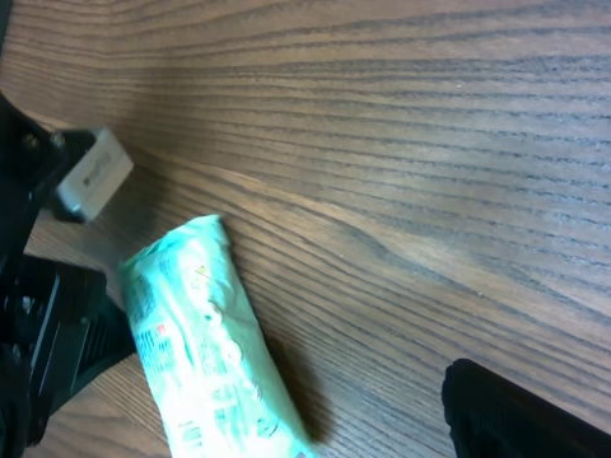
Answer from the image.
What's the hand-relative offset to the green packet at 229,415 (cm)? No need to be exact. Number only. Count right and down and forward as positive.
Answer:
[-1, +9, +6]
